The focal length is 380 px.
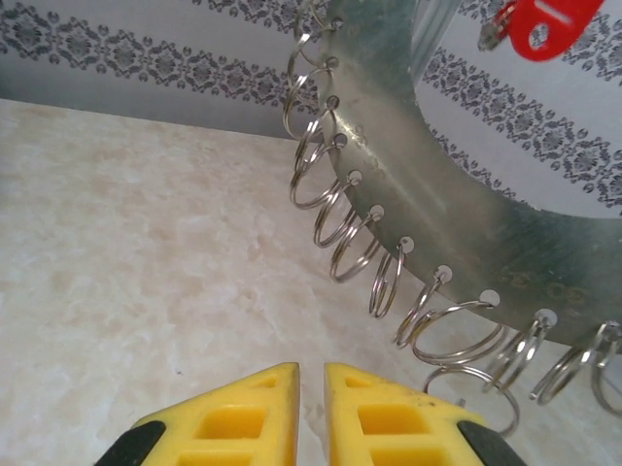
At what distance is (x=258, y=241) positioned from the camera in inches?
18.29

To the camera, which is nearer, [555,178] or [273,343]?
[273,343]

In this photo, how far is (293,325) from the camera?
38.3 centimetres

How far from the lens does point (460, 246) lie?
0.09 metres

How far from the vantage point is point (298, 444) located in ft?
0.96

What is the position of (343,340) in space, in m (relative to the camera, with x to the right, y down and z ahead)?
(0.033, 0.106, 0.392)

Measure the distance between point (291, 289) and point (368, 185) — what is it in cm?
33.1

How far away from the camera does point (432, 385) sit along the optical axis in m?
0.39

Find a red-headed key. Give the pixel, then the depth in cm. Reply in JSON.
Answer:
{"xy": [539, 21], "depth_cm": 10.5}

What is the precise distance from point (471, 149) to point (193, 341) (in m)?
0.61

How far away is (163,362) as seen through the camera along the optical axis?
0.993ft

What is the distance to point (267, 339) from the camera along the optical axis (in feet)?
1.17

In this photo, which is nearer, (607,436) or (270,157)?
(607,436)

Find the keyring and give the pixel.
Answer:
(379, 285)

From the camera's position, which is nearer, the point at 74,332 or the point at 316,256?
the point at 74,332

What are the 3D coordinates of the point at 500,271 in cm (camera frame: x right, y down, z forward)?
(4.2, 0.8, 8.5)

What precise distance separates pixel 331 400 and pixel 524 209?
0.06 metres

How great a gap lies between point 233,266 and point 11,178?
24.8 cm

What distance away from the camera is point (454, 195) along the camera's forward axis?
0.09m
